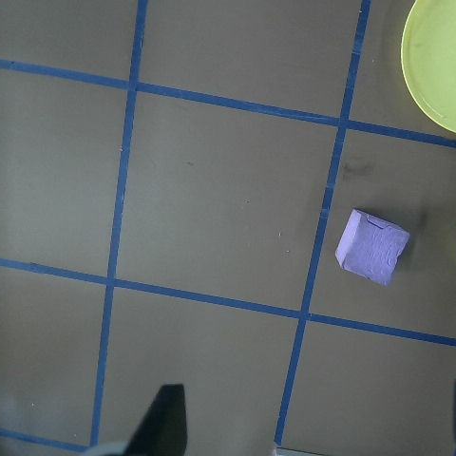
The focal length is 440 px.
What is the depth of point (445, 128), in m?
0.503
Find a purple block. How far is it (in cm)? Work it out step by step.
Pixel: (370, 246)
Edges: (359, 275), (382, 220)
Apparent size = √((382 − 359)² + (275 − 220)²) = 60 px
Real size ≈ 6.5 cm
Distance = focal length × real size ÷ apparent size = 440 × 6.5 ÷ 60 = 47.7 cm
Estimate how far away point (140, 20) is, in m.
0.488
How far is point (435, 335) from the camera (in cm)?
55.3
